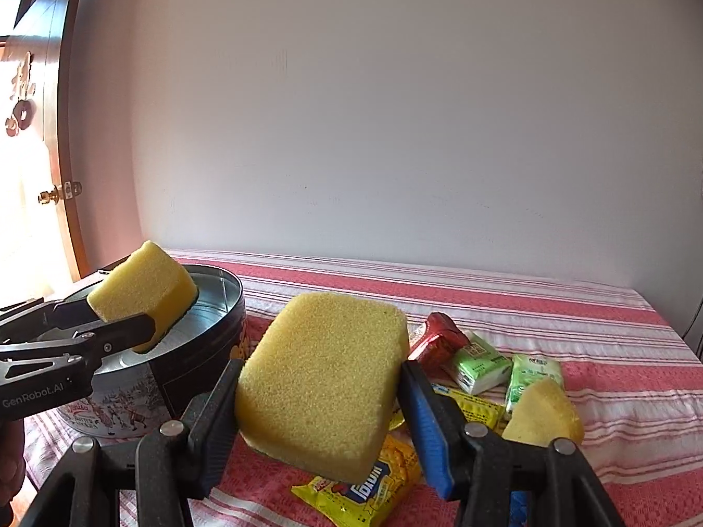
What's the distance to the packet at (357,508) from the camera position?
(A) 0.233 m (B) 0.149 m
(B) 0.149 m
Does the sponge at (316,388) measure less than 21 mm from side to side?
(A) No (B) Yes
(A) No
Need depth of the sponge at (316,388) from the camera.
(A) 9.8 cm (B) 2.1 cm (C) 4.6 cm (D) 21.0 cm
(A) 9.8 cm
